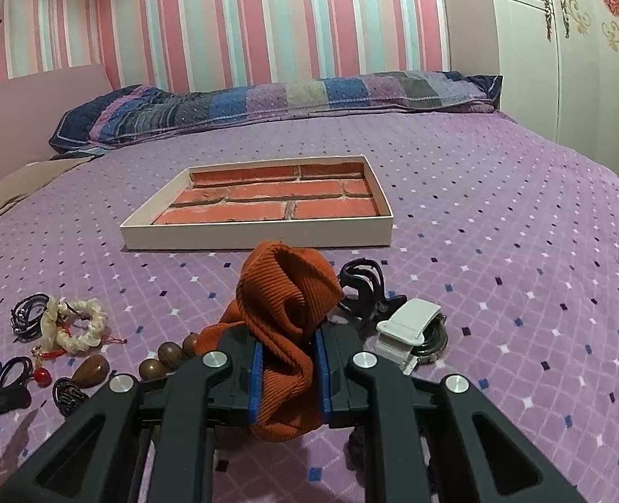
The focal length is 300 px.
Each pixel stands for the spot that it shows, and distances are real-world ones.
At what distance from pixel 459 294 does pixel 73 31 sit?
2.38m

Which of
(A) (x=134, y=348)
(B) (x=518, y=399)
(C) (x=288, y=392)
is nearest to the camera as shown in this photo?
(C) (x=288, y=392)

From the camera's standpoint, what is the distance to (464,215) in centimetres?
36.1

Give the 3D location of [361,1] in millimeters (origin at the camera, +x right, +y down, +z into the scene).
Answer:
(341, -1426, 1298)

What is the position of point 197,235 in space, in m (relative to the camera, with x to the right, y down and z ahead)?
(-0.126, -0.017, 0.327)

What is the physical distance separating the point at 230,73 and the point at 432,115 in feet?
4.01

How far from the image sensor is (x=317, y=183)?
49.2cm

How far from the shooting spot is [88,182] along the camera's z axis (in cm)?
69.4

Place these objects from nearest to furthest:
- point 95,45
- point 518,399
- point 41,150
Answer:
1. point 518,399
2. point 41,150
3. point 95,45

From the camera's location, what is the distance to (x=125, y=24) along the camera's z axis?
1.32 m

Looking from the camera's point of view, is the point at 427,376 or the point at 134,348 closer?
the point at 427,376

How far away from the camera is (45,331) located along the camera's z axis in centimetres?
17.9

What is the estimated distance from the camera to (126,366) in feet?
0.63

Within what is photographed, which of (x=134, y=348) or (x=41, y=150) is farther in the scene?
(x=41, y=150)

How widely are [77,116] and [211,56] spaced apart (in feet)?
2.89

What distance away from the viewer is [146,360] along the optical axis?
7.13 inches

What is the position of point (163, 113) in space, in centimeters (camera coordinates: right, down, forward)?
(-64.4, -60.7, 113.9)

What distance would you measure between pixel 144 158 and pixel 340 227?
829 millimetres

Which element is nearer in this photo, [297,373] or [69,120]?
[297,373]

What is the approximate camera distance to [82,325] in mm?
226

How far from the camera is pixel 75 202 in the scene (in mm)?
562

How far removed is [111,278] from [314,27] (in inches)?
68.70

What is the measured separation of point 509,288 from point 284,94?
1125 millimetres
